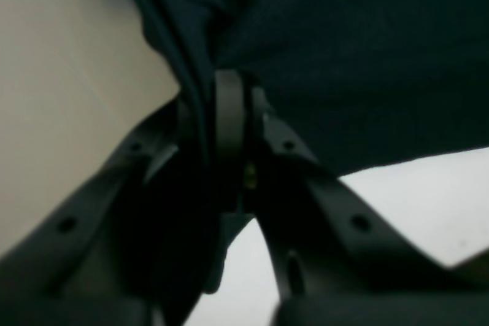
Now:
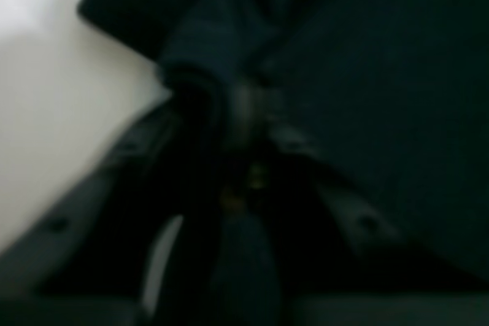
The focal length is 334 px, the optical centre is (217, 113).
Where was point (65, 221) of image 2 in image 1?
on the gripper
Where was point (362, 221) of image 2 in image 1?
on the gripper
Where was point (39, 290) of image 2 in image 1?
on the gripper
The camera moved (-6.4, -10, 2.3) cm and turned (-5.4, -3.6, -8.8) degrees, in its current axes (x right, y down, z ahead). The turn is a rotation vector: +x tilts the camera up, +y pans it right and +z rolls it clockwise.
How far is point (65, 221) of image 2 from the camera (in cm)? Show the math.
Match in image 1: it moves with the camera, so can't triangulate
Estimated depth ≈ 6.2 cm
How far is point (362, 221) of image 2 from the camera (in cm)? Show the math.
Match in image 1: it moves with the camera, so can't triangulate
Estimated depth ≈ 6.2 cm
